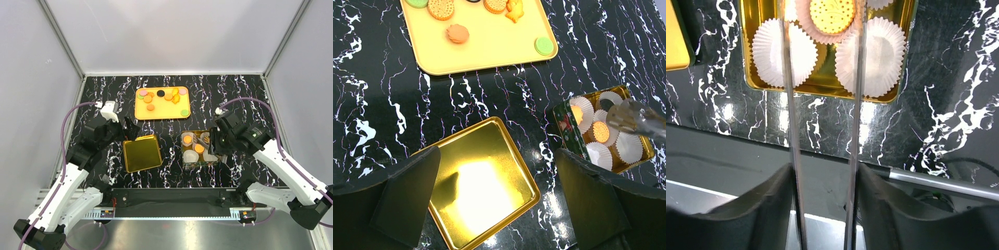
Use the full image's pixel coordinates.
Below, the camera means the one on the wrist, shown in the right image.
Q1. If the gripper moves 300 mm in the direction it points, is it still short of the orange cookie at pixel (832,13), or not?
A1. No.

